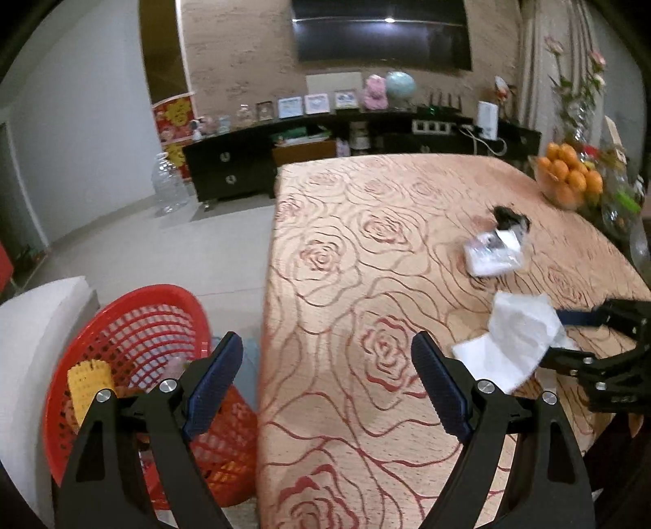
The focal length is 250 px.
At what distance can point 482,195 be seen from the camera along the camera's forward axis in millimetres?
404

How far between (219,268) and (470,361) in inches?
38.80

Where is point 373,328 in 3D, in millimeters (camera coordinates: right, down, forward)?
(43, 51, 218)

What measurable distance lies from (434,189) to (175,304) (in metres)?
0.450

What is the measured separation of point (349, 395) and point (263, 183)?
1376mm

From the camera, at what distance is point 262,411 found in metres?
0.166

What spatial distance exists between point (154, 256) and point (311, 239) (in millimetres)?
1206

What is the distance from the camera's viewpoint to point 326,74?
1.288 m

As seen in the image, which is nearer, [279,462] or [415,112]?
[279,462]

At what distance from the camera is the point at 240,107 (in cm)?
112.8

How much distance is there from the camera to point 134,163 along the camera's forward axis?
1.474 metres

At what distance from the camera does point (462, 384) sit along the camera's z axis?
0.072 metres

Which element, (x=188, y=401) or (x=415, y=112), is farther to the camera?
(x=415, y=112)

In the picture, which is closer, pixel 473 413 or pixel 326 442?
pixel 473 413

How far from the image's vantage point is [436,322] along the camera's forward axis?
0.698ft

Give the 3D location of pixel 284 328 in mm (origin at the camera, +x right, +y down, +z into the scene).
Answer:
(-38, 53, 225)

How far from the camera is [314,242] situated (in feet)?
1.068

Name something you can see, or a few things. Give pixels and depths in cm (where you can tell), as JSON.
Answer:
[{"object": "white seat", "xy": [36, 326]}, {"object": "large water bottle", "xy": [166, 183]}, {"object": "bag", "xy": [517, 337], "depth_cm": 16.5}, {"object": "red mesh basket", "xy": [133, 334]}, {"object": "dark cabinet", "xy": [247, 159], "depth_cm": 124.8}]
